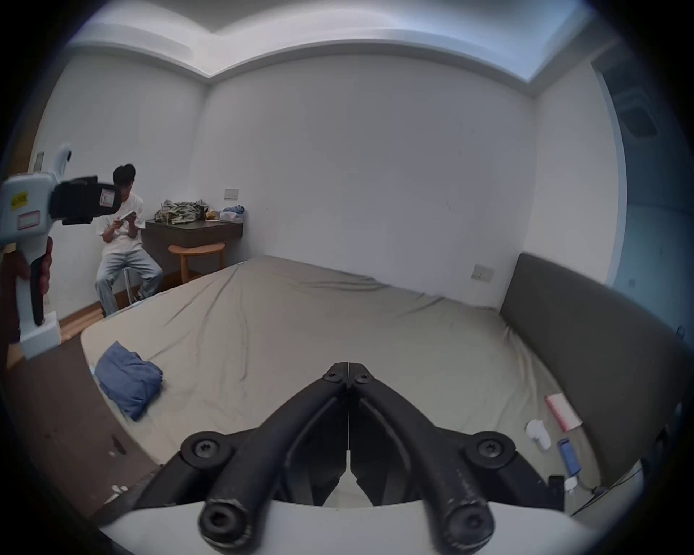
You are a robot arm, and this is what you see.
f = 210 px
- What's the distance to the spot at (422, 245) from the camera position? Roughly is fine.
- About 1.37 meters
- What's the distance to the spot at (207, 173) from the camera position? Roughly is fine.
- About 1.59 meters
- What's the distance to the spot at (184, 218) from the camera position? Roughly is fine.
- About 1.36 meters
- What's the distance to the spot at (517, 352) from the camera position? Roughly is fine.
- About 0.81 meters
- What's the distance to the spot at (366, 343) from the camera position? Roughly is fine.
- About 0.78 meters
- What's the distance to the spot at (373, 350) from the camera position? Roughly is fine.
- About 0.75 meters
